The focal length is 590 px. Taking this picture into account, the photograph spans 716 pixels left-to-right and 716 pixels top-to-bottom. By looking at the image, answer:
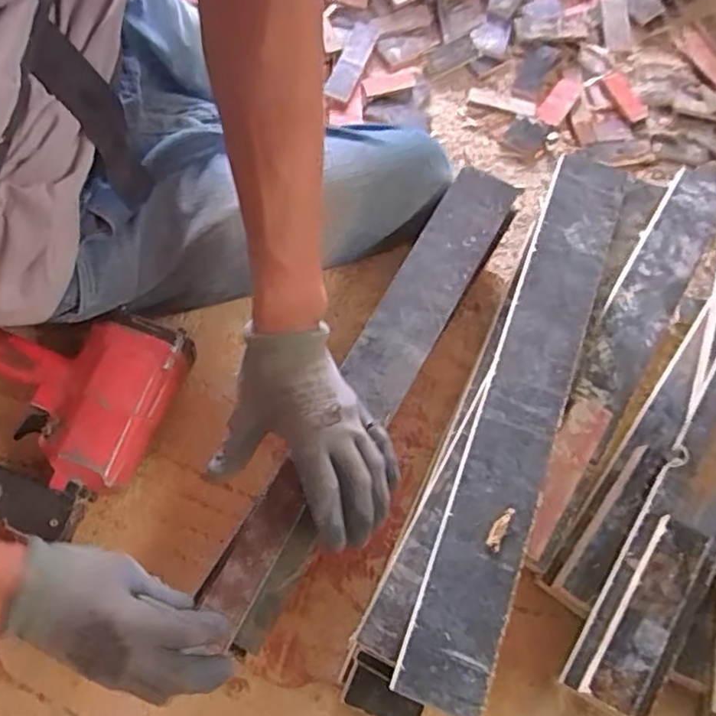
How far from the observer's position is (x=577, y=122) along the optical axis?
5.880 ft

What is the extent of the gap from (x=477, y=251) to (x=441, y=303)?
0.232 feet

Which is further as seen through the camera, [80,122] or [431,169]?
[431,169]

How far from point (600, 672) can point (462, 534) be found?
15.8cm

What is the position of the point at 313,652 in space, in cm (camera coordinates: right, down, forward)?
(-4.0, 25.9, 48.4)

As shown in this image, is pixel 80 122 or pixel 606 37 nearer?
pixel 80 122

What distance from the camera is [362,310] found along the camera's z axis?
2.104 ft

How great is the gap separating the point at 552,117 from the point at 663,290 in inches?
47.49

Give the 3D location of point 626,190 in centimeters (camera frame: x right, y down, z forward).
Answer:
(24.0, -14.8, 64.2)

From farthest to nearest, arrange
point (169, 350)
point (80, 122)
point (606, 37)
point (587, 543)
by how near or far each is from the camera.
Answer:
1. point (606, 37)
2. point (587, 543)
3. point (169, 350)
4. point (80, 122)

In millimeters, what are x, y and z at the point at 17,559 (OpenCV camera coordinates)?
(-219, 130, 330)

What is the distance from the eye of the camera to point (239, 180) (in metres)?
0.429

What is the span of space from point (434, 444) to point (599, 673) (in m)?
0.231

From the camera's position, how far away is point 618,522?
571 mm

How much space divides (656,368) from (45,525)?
63.2cm

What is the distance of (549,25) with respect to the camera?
1.850 m

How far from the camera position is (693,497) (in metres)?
0.564

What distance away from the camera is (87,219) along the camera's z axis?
1.454 feet

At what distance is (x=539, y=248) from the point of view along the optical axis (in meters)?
0.597

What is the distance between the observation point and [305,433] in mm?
431

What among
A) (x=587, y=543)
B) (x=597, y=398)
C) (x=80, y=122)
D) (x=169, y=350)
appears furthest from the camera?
(x=597, y=398)

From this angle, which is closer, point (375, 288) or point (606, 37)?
point (375, 288)

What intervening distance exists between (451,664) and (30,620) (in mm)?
292
